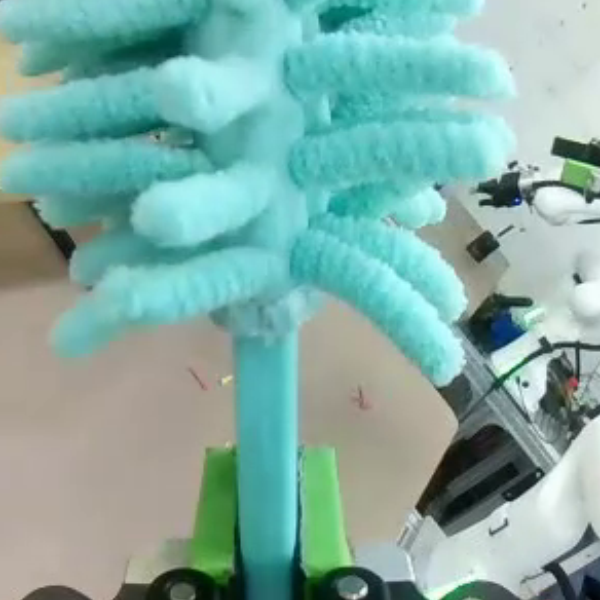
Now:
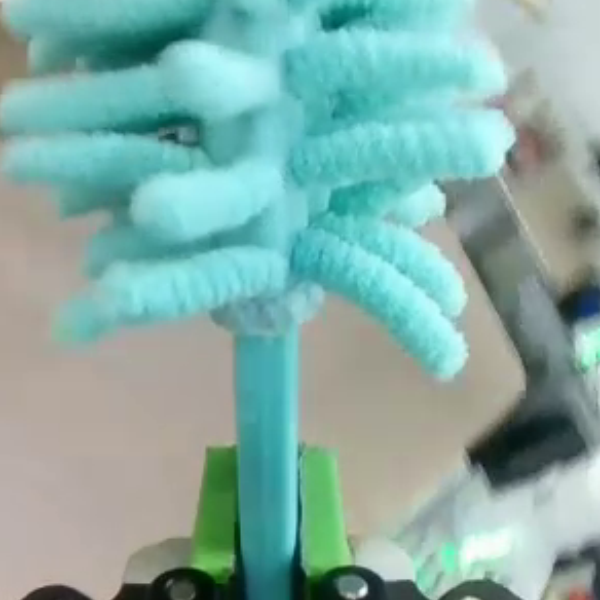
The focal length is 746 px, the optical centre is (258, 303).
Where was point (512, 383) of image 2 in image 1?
[446, 423]
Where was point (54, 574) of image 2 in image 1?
out of view
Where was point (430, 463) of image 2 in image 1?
[387, 526]
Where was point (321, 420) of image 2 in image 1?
hidden
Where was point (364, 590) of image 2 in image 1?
on the gripper
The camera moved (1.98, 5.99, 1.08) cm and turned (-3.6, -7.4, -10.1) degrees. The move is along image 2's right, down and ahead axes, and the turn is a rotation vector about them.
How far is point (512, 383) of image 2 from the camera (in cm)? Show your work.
Match in image 1: (446, 423)
Lens distortion: too large to triangulate
Depth ≈ 110.5 cm
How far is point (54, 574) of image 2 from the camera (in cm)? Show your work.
Match in image 1: out of view, so can't triangulate
Depth ≈ 43.9 cm
